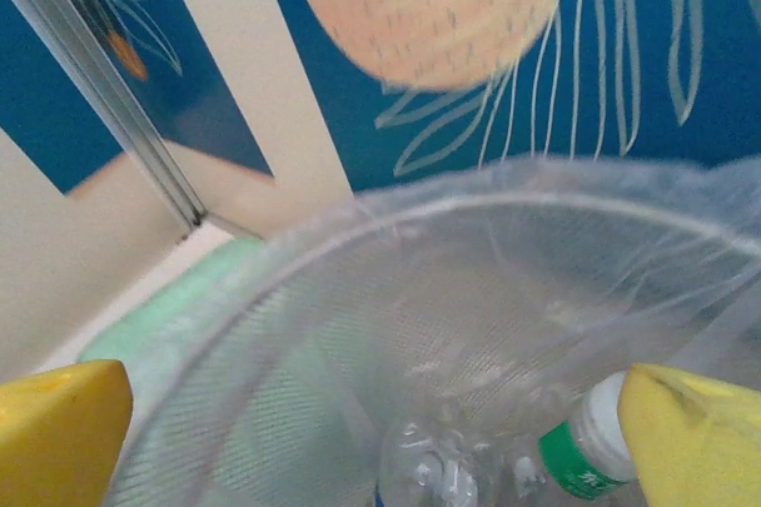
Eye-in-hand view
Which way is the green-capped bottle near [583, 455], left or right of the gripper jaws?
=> right
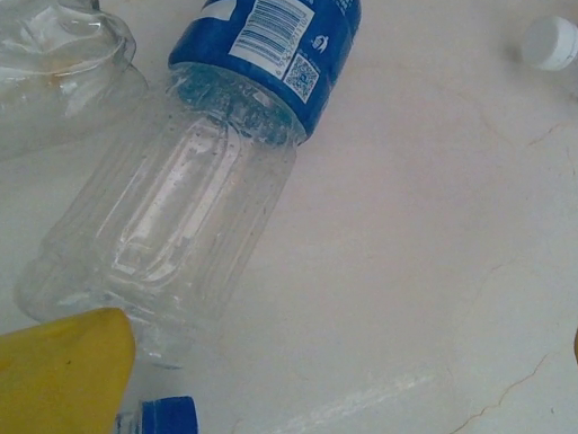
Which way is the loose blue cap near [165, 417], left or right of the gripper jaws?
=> left
